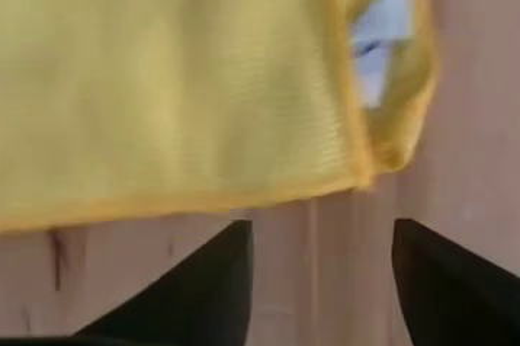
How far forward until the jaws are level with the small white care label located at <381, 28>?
4.8 cm.
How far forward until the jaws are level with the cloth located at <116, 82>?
3.9 cm.
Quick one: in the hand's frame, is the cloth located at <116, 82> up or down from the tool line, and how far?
2.9 cm up.
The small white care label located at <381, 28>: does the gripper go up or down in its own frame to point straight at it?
Up.
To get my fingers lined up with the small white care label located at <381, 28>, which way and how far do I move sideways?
1.9 cm right.
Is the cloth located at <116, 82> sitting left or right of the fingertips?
Left.
